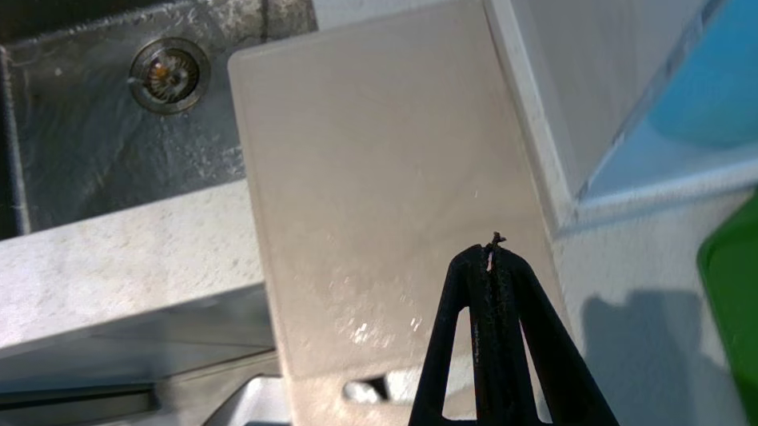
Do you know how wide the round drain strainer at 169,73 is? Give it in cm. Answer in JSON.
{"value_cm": 11.2}

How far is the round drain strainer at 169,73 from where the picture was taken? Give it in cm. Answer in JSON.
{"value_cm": 70.0}

